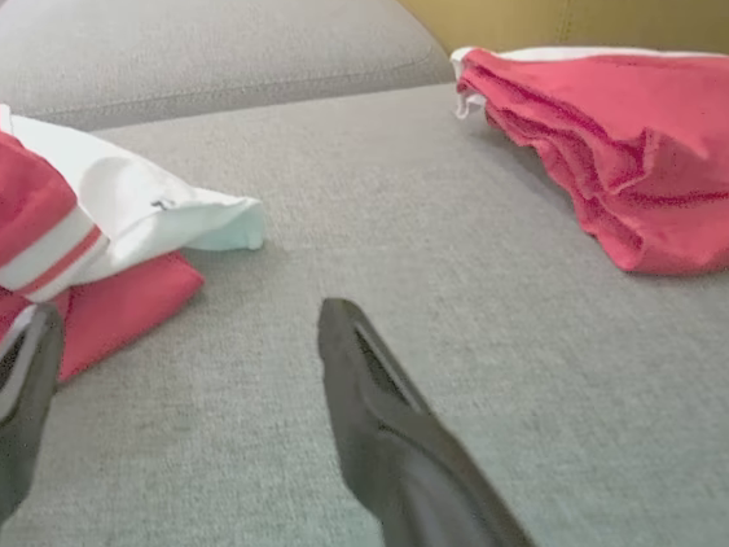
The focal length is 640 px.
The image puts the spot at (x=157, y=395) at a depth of 193 mm.
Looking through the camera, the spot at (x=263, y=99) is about 572 mm away.
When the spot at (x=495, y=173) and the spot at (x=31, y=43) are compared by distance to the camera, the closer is the spot at (x=495, y=173).
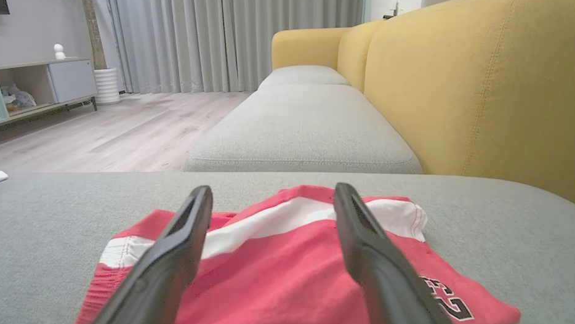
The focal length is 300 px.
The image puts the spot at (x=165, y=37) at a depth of 3629 mm.
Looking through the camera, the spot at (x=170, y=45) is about 3660 mm away.
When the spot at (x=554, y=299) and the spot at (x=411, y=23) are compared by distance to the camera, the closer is the spot at (x=554, y=299).
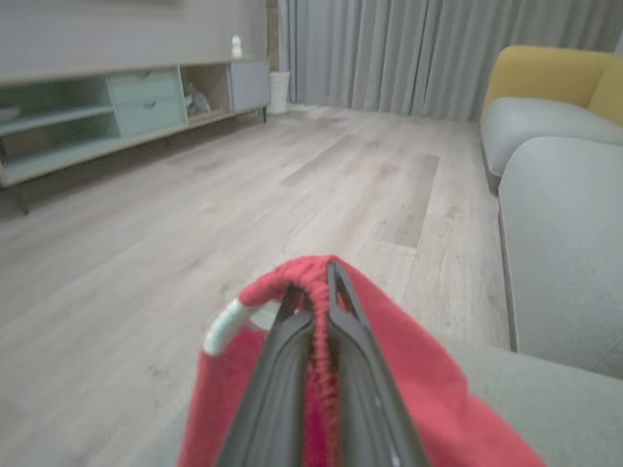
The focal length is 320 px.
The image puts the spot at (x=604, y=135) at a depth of 1271 mm.
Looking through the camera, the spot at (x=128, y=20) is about 1839 mm away.
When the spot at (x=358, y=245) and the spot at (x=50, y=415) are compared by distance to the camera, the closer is the spot at (x=50, y=415).
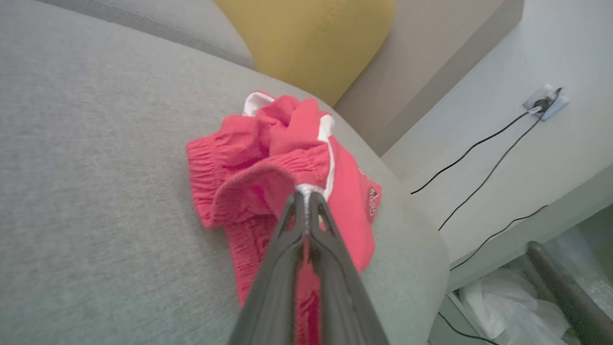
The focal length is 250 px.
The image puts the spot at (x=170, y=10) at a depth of 483 mm.
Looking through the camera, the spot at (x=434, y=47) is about 722 mm away.
